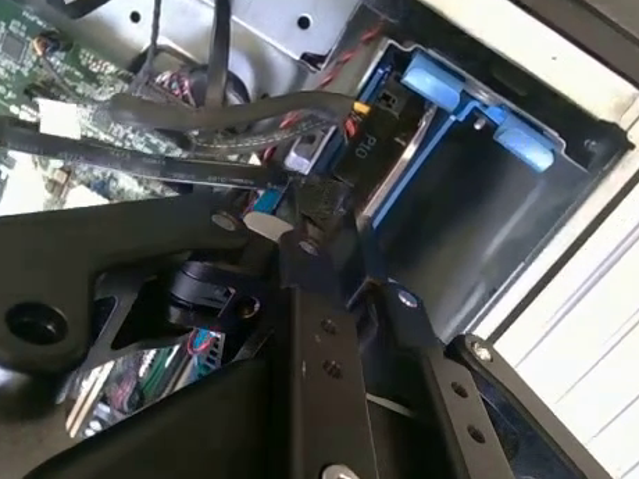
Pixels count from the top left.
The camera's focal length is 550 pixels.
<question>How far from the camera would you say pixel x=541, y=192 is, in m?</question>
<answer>about 0.187 m</answer>
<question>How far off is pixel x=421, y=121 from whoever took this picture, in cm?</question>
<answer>about 16.3 cm</answer>
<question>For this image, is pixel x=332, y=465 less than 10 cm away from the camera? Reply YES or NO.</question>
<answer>YES</answer>
